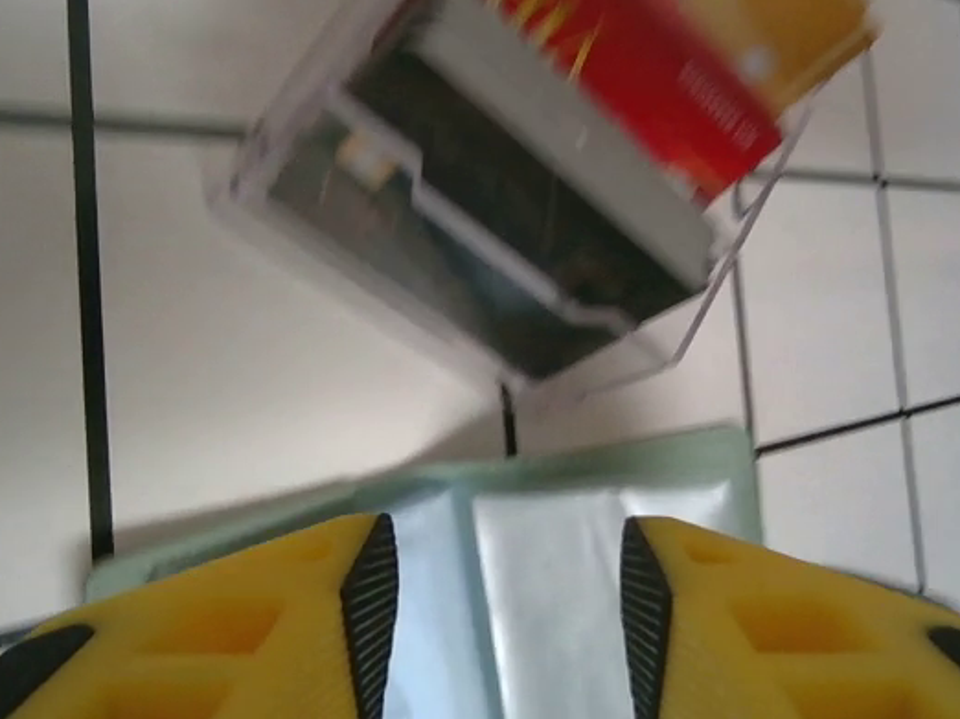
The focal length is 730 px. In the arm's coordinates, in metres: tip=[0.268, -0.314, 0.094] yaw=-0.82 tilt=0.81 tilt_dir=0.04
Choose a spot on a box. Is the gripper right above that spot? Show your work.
Box: at (337, 188)
Spot straight below the gripper: (288, 470)
Error right in the picture ≈ 0.000 m
Error up in the picture ≈ 0.062 m
Picture right, in the arm's axes = (cos(yaw), sin(yaw)) = (cos(-0.82), sin(-0.82)) = (0.682, -0.731)
Picture up, in the arm's axes = (-sin(yaw), cos(yaw)) = (0.731, 0.682)
Move = error right * picture right + error up * picture up = 0.000 * (0.682, -0.731) + 0.062 * (0.731, 0.682) = (0.045, 0.042) m
Target = tip + move = (0.268, -0.314) + (0.045, 0.042) = (0.313, -0.272) m
Length of the move = sqrt(0.045^2 + 0.042^2) = 0.062 m
Lined up (within 0.02 m)? 0.062 >= 0.02, so no
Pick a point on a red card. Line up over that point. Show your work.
Red card: at (622, 13)
Spot straight below the gripper: (288, 470)
Error right in the picture ≈ 0.052 m
Error up in the picture ≈ 0.101 m
Picture right, in the arm's axes = (cos(yaw), sin(yaw)) = (cos(-0.82), sin(-0.82)) = (0.682, -0.731)
Picture up, in the arm's axes = (-sin(yaw), cos(yaw)) = (0.731, 0.682)
Move = error right * picture right + error up * picture up = 0.052 * (0.682, -0.731) + 0.101 * (0.731, 0.682) = (0.109, 0.031) m
Target = tip + move = (0.268, -0.314) + (0.109, 0.031) = (0.377, -0.283) m
Length of the move = sqrt(0.109^2 + 0.031^2) = 0.113 m
Lined up to begin with (within 0.02 m)? 0.113 >= 0.02, so no
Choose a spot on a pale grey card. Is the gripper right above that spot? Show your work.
Pale grey card: at (558, 151)
Spot straight below the gripper: (288, 470)
Error right in the picture ≈ 0.033 m
Error up in the picture ≈ 0.066 m
Picture right, in the arm's axes = (cos(yaw), sin(yaw)) = (cos(-0.82), sin(-0.82)) = (0.682, -0.731)
Picture up, in the arm's axes = (-sin(yaw), cos(yaw)) = (0.731, 0.682)
Move = error right * picture right + error up * picture up = 0.033 * (0.682, -0.731) + 0.066 * (0.731, 0.682) = (0.071, 0.021) m
Target = tip + move = (0.268, -0.314) + (0.071, 0.021) = (0.339, -0.293) m
Length of the move = sqrt(0.071^2 + 0.021^2) = 0.074 m
Lined up (within 0.02 m)? 0.074 >= 0.02, so no
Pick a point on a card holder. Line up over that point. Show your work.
Card holder: at (484, 216)
Spot straight below the gripper: (288, 470)
Error right in the picture ≈ 0.026 m
Error up in the picture ≈ 0.055 m
Picture right, in the arm's axes = (cos(yaw), sin(yaw)) = (cos(-0.82), sin(-0.82)) = (0.682, -0.731)
Picture up, in the arm's axes = (-sin(yaw), cos(yaw)) = (0.731, 0.682)
Move = error right * picture right + error up * picture up = 0.026 * (0.682, -0.731) + 0.055 * (0.731, 0.682) = (0.058, 0.019) m
Target = tip + move = (0.268, -0.314) + (0.058, 0.019) = (0.326, -0.295) m
Length of the move = sqrt(0.058^2 + 0.019^2) = 0.061 m
Lined up to begin with (within 0.02 m)? 0.061 >= 0.02, so no
